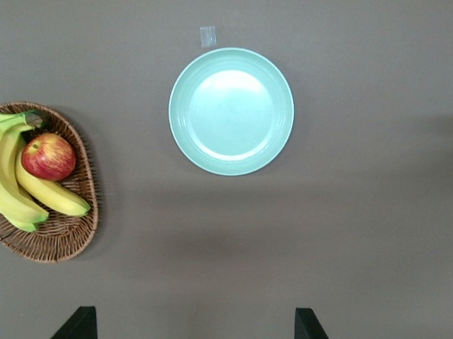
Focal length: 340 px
<question>Compared with the spot now at the image centre, does the brown wicker basket near (60, 238) slip out of the picture later or earlier when the camera turns left?
1) later
2) earlier</question>
<answer>1)</answer>
<question>If this photo were placed immediately to the right of another photo, would the brown wicker basket near (60, 238) be closer to the join than to this photo's outer edge?
1) no
2) yes</question>
<answer>2)</answer>
